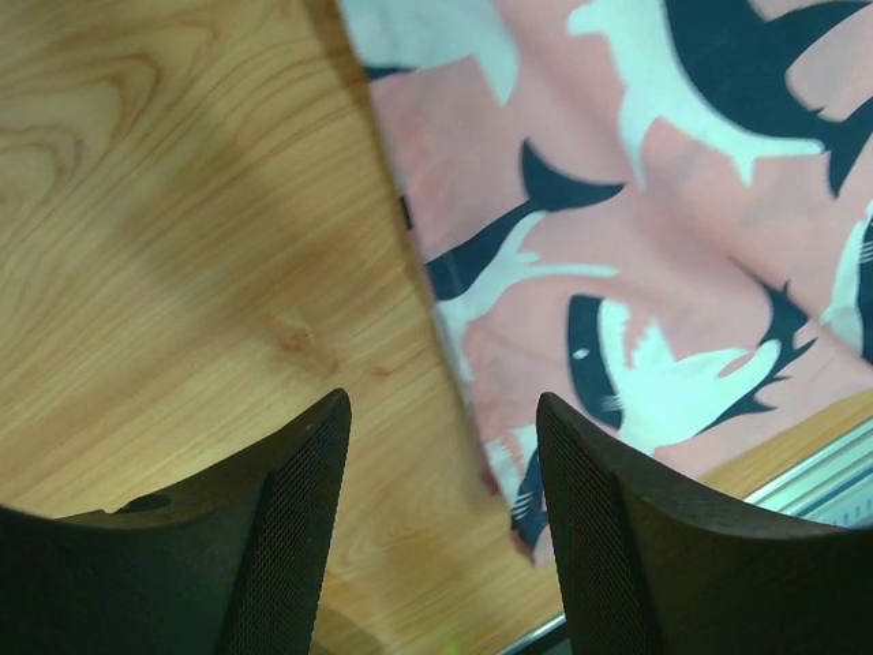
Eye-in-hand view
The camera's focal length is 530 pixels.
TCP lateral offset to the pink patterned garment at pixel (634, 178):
7 centimetres right
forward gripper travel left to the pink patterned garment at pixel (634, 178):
10 centimetres
